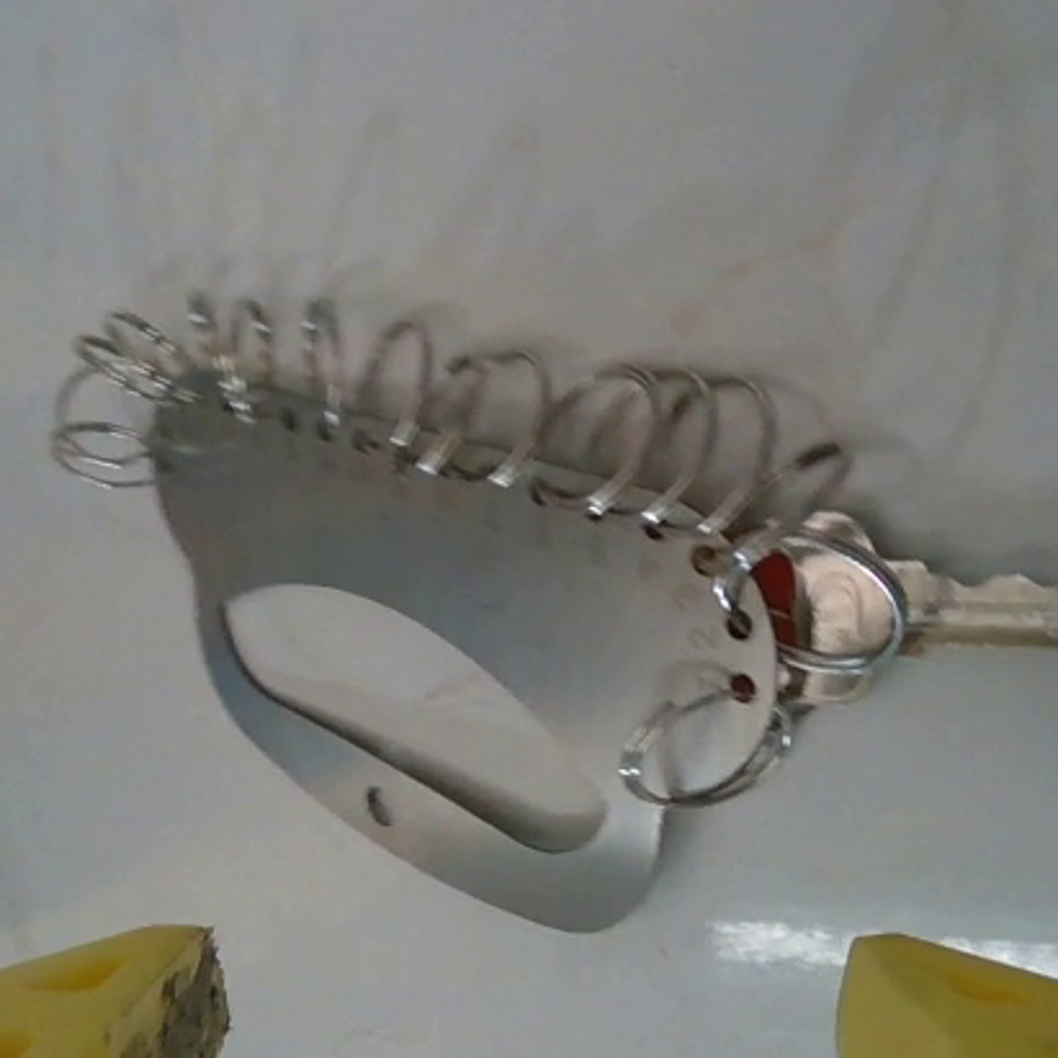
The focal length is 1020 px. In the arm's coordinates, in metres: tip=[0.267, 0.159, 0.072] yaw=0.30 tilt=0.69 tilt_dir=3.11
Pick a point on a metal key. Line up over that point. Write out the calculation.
Metal key: at (1012, 611)
Where the gripper would land: (805, 771)
Offset right in the image ≈ 0.024 m
Offset up in the image ≈ 0.027 m
Image right, in the arm's axes = (cos(yaw), sin(yaw)) = (cos(0.30), sin(0.30)) = (0.955, 0.296)
Image up, in the arm's axes = (-sin(yaw), cos(yaw)) = (-0.296, 0.955)
Move = offset right · image right + offset up · image up = 0.024 · (0.955, 0.296) + 0.027 · (-0.296, 0.955) = (0.015, 0.033) m
Goal = tip + move = (0.267, 0.159) + (0.015, 0.033) = (0.282, 0.192) m
Length of the move = √(0.015² + 0.033²) = 0.036 m
Already lined up (within 0.02 m)? 0.036 ≥ 0.02, so no
